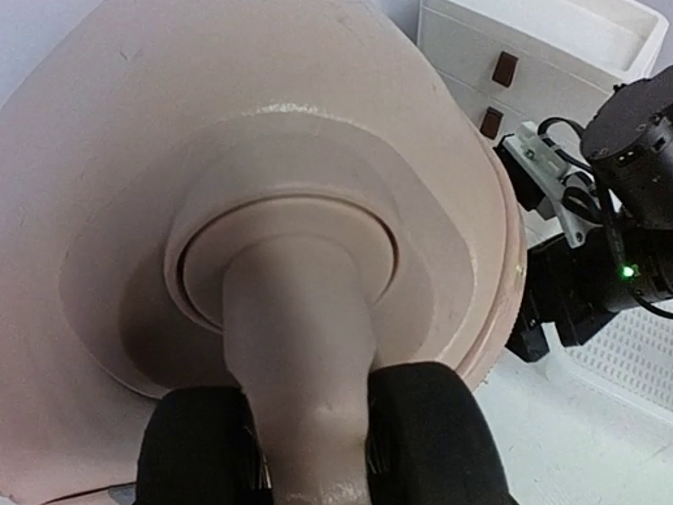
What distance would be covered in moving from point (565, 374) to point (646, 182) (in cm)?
33.3

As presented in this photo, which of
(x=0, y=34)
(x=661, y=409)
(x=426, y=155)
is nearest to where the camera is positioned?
(x=426, y=155)

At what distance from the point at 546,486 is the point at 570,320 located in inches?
9.28

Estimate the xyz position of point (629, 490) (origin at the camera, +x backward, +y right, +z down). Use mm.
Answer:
(-350, 305, 251)

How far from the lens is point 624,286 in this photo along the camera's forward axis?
0.223 m

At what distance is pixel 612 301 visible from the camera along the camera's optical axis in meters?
0.234

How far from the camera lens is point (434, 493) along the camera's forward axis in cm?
5.6

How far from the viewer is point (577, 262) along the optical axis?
0.246m

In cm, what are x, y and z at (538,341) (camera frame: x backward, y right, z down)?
(-26.1, 12.8, 5.8)

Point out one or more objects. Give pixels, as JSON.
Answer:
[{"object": "pink handle", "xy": [303, 357]}]

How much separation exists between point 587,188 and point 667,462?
1.188 ft

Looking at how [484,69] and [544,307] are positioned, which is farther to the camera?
[484,69]

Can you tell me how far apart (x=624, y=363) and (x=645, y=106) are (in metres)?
0.384

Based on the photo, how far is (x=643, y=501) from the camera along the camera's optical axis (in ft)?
1.114

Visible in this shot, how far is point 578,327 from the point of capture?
9.54 inches

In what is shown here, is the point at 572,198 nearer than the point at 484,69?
Yes

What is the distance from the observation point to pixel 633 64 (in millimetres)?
358

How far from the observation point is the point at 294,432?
65mm
